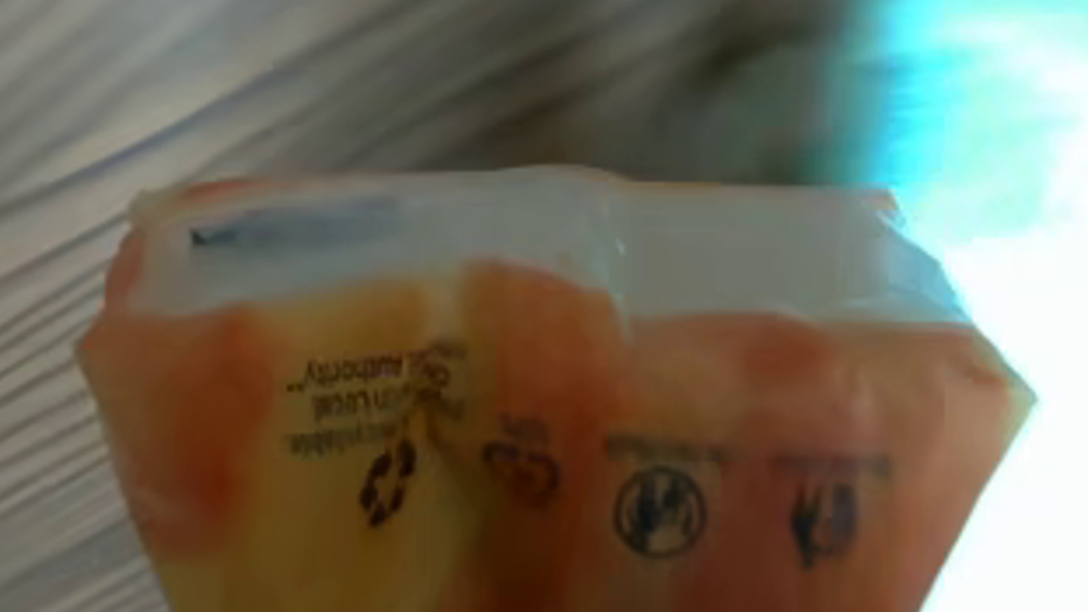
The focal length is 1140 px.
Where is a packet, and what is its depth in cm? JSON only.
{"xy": [561, 424], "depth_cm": 6.4}
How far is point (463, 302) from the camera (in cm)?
6.7
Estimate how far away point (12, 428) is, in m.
0.244
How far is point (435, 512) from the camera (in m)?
0.066
